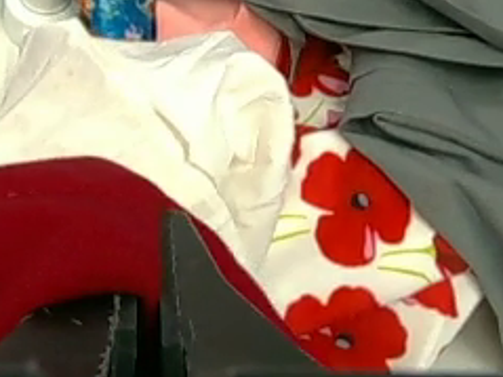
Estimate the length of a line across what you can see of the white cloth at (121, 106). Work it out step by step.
True size ~ 15.6 cm
Endpoints: (18, 66), (289, 171)
Size in the image = sqrt((289 - 18)**2 + (171 - 66)**2) = 291 px
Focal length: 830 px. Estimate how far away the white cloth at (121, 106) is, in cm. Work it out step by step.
Distance from the camera = focal length * true size / size in the image = 830 * 15.6 / 291 = 44.5 cm
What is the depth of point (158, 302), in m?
0.100
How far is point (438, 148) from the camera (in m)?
0.451
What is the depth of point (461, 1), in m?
0.491
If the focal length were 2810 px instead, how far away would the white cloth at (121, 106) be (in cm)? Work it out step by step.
Distance from the camera = focal length * true size / size in the image = 2810 * 15.6 / 291 = 150.6 cm
